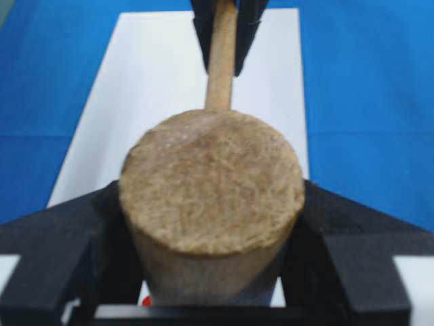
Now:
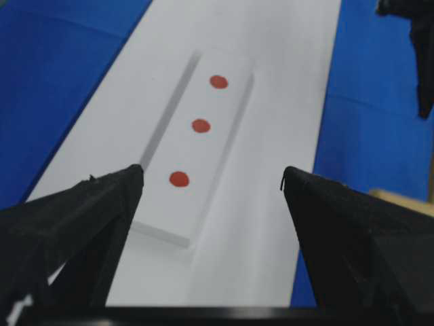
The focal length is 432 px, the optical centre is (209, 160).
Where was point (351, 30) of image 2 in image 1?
[318, 48]
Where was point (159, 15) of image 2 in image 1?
[103, 98]
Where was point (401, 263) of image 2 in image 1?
on the gripper
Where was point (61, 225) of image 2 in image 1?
on the gripper
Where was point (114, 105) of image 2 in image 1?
hidden
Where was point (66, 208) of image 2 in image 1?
on the gripper
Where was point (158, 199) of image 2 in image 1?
out of view
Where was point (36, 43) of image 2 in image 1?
out of view
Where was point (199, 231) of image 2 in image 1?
out of view
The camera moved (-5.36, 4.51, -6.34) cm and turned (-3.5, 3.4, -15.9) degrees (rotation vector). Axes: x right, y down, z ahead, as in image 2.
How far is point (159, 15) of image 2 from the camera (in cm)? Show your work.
Same point in image 1: (103, 98)
Lens distortion: small
Corrected for the turn = (103, 98) rotated by (3.5, -3.4, 15.9) degrees = (100, 39)
Shift in x = 100 - 159 = -59 px
Pixels from centre = 100 - 209 = -109 px
Depth = (focal length * move right - pixels from centre * move ahead) / shift = (432 * (-5.36) - (-109) * (-6.34)) / (-59) = (-2315.52 - 691.06) / (-59) = -3006.58 / (-59) = 51.0 cm
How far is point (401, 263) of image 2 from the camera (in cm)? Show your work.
Same point in image 1: it moves with the camera, so can't triangulate
Depth ≈ 8.7 cm
